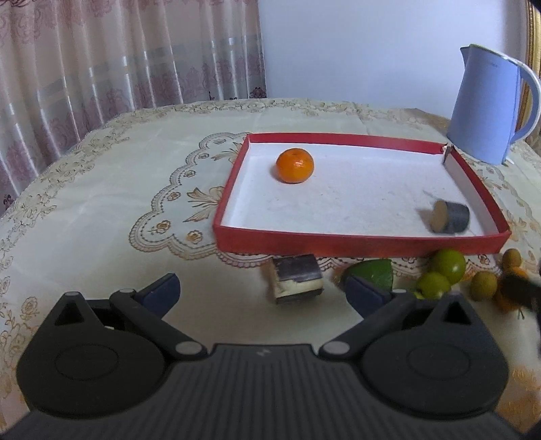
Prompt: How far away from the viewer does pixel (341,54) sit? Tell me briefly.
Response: Measured from the camera, pixel (341,54) is 94.1 centimeters away.

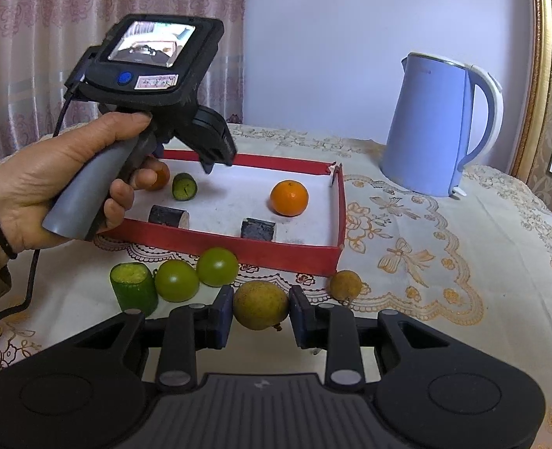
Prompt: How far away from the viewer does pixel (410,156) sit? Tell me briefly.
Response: Measured from the camera, pixel (410,156) is 43.8 centimeters away.

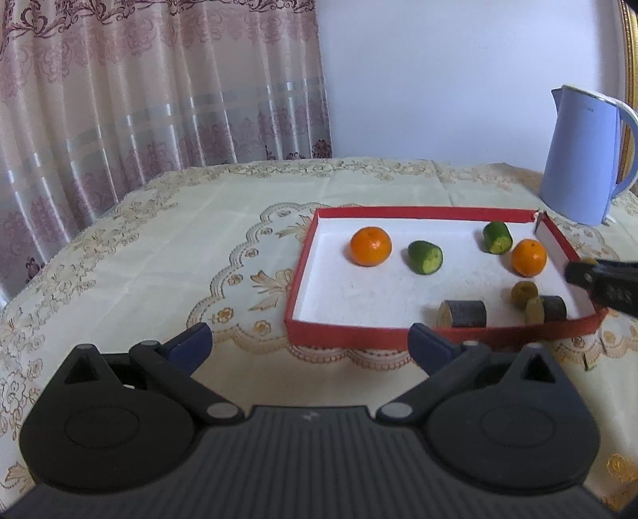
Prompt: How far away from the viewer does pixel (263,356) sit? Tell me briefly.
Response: Measured from the camera, pixel (263,356) is 23.8 centimeters away.

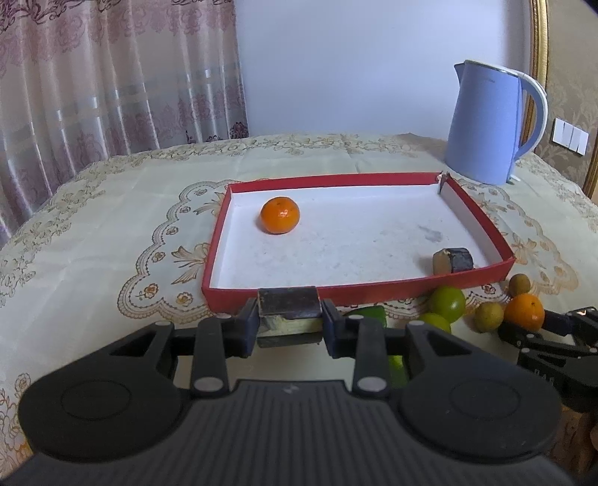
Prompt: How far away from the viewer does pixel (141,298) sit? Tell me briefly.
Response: Measured from the camera, pixel (141,298) is 25.4 centimeters away.

